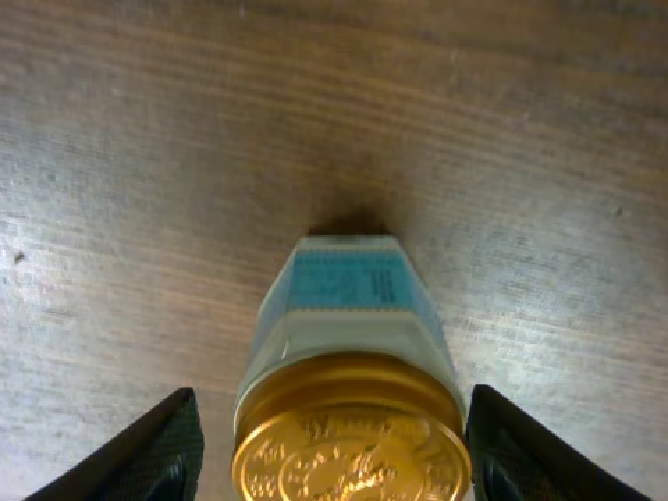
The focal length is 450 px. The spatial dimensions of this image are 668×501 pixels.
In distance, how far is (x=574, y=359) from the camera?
0.124 meters

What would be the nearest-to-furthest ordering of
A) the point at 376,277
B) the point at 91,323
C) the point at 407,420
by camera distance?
1. the point at 407,420
2. the point at 376,277
3. the point at 91,323

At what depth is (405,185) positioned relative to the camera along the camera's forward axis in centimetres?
10.1

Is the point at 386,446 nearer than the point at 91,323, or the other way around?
the point at 386,446

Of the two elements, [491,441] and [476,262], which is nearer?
[491,441]

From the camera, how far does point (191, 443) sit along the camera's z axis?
89mm

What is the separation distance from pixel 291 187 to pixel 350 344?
0.041 metres

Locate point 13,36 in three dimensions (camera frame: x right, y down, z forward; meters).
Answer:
(-0.063, -0.042, 0.089)

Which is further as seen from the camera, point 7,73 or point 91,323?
point 91,323

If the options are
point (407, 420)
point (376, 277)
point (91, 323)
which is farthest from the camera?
point (91, 323)

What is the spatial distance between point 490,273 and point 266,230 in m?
0.056

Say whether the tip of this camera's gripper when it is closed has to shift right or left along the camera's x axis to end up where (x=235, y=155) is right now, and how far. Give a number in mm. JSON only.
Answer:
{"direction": "left", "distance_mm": 21}

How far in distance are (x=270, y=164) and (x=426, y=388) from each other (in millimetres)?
57

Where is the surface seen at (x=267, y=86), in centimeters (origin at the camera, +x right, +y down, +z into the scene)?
(-1.3, -3.3, 9.2)

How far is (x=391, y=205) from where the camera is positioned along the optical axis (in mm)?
103

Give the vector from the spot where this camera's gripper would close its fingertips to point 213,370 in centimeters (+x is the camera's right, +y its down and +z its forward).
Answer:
(-3.4, 0.1, 3.4)

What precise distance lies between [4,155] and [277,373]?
81 mm

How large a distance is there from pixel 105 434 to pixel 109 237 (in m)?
0.074

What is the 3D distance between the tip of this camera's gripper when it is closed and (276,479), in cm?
2.5

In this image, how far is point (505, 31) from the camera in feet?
0.280

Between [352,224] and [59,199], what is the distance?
6.9cm

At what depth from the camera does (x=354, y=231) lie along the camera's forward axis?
0.107m

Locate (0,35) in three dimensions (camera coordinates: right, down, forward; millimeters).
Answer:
(-66, -42, 89)

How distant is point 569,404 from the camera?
0.132 metres

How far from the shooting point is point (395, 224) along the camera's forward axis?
10.6 centimetres

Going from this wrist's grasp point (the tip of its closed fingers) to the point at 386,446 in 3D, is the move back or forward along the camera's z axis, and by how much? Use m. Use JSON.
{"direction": "back", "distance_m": 0.025}

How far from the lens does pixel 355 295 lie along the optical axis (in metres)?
0.087
